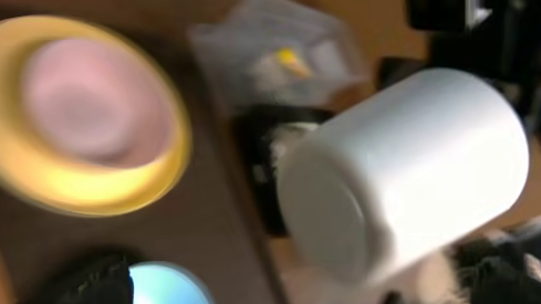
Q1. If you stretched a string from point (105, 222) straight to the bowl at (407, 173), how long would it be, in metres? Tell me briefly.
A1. As the crow flies, point (105, 222) to the bowl at (407, 173) is 0.275 m.

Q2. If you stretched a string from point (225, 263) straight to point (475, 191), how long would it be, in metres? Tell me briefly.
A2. As the crow flies, point (225, 263) to point (475, 191) is 0.314 m.

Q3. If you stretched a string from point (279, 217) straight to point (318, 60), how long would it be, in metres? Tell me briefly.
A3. As the crow flies, point (279, 217) to point (318, 60) is 0.396 m.

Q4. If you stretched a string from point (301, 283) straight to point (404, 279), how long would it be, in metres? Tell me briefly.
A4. As the crow flies, point (301, 283) to point (404, 279) is 0.358 m.

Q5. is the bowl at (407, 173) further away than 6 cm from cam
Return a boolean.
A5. true

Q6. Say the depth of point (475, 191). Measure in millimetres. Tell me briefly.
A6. The camera is separated from point (475, 191) by 127 mm.

